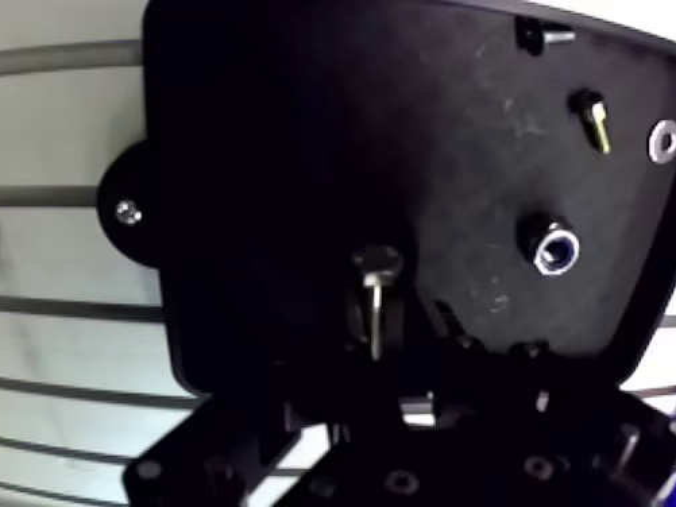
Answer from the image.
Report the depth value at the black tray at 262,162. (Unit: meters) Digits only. 0.159
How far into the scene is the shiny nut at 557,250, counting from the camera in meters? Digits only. 0.176
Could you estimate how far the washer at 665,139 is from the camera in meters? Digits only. 0.165
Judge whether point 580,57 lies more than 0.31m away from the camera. no
